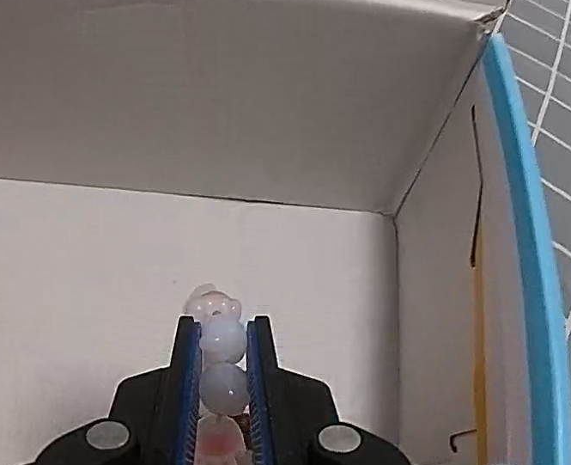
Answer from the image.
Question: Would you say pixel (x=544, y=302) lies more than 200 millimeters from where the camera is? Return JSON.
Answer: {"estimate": false}

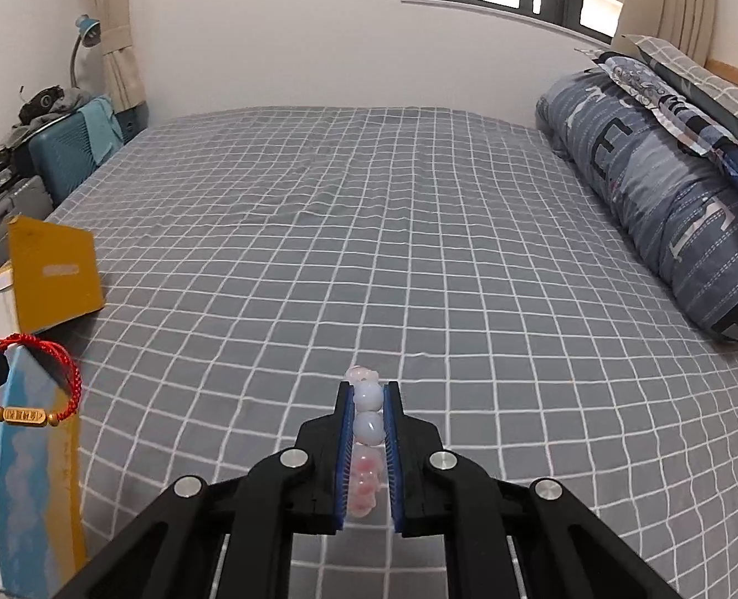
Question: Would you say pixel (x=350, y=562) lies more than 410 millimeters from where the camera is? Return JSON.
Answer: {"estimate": false}

